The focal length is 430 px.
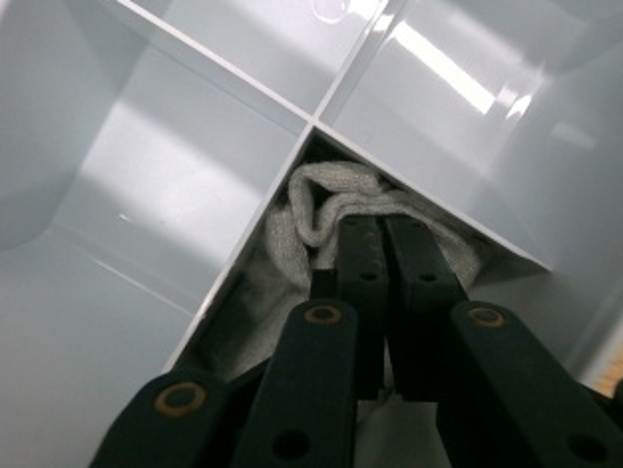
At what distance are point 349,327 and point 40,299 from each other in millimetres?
95

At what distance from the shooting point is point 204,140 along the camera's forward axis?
5.50 inches

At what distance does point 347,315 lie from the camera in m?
0.07

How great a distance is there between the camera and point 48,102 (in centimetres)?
11.2

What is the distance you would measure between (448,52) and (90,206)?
0.12 metres

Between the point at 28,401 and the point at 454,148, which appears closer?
the point at 28,401

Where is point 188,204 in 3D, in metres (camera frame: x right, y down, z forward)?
(-0.040, -0.010, 0.143)

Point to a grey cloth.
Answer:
(319, 208)

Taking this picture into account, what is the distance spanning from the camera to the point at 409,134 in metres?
0.14

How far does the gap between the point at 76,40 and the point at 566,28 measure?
14.2cm

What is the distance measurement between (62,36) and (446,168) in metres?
0.11

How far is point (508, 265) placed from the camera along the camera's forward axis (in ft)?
0.34

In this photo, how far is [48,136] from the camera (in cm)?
11.9

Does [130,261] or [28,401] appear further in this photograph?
[130,261]

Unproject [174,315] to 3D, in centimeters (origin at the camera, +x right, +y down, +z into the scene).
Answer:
(-4.4, 2.6, 14.2)

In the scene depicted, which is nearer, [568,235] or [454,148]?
[568,235]

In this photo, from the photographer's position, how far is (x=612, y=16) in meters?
0.12

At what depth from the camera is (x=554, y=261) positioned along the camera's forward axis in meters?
0.09
